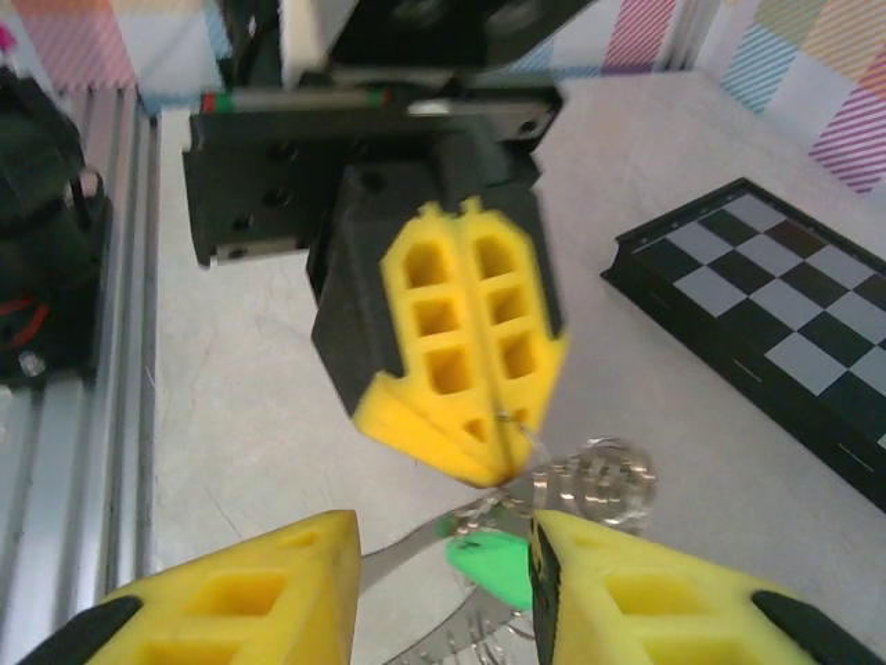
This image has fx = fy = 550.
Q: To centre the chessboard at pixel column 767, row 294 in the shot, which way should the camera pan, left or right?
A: right
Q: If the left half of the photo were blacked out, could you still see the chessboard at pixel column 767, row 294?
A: yes
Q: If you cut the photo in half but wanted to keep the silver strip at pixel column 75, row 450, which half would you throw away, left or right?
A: right
